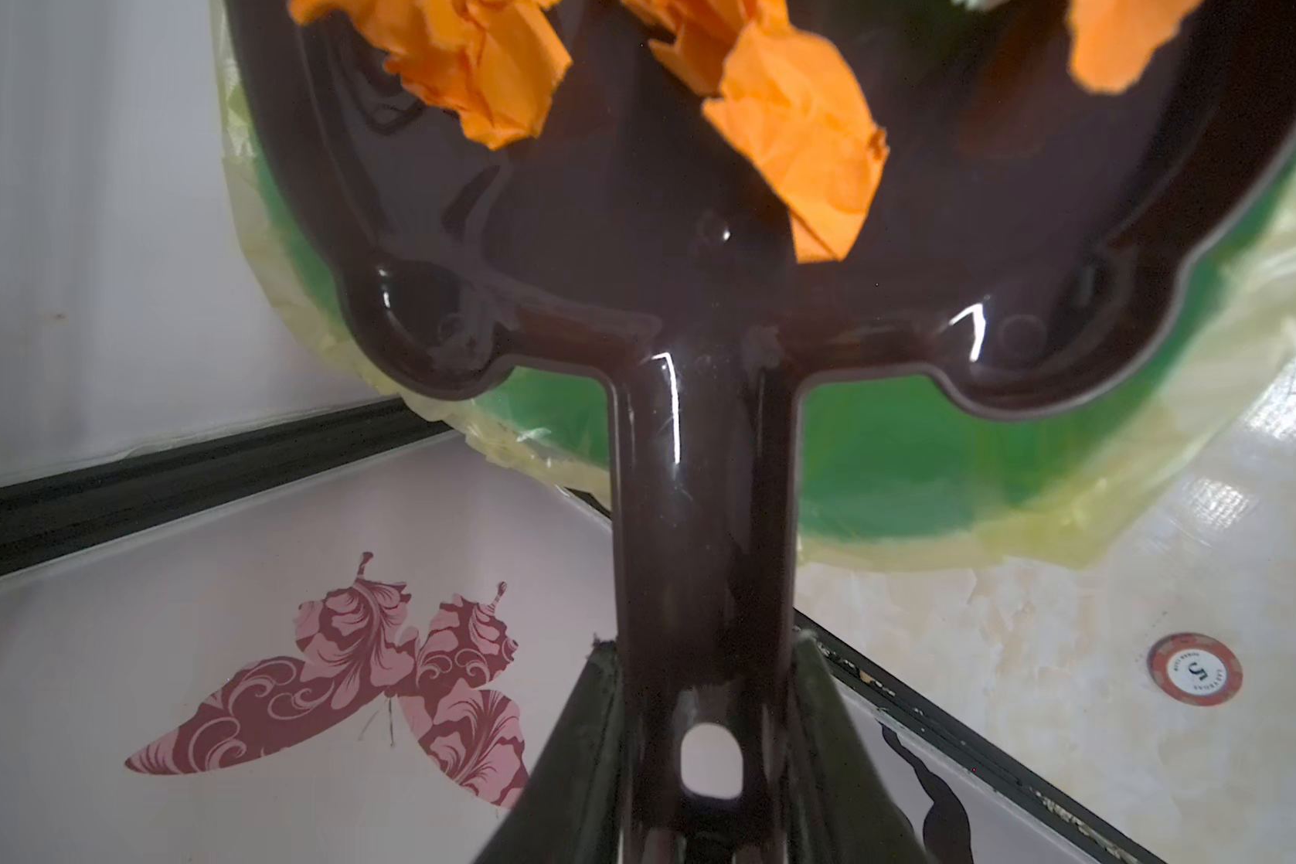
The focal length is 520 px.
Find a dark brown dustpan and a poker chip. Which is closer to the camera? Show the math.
Dark brown dustpan: at (668, 258), depth ≈ 8.5 cm
Poker chip: at (1194, 668), depth ≈ 29.7 cm
Comparison: 8.5 < 29.7
Closer: dark brown dustpan
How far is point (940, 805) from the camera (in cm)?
36.3
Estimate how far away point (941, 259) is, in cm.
7.9
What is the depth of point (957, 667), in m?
0.35
